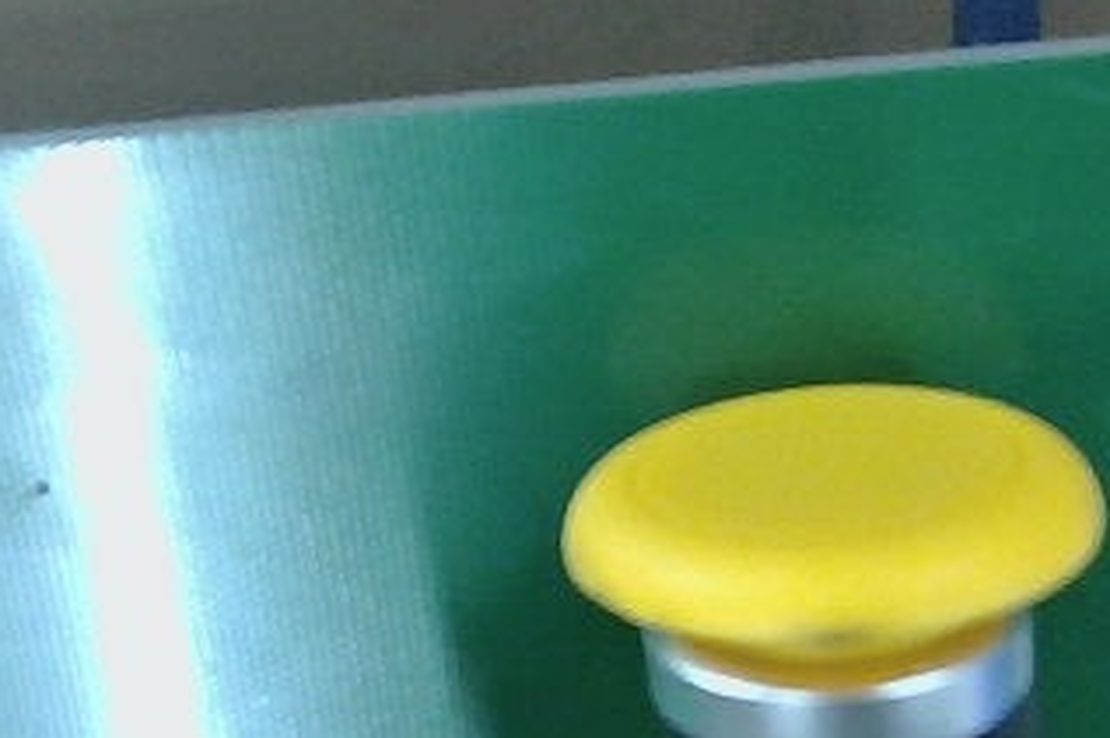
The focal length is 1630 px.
### Would the yellow button @ (803, 529) make it through a 2 cm-wide passage? (Y/N)
N.

### what depth is the yellow button @ (803, 529) at
Round it.
About 12 cm.

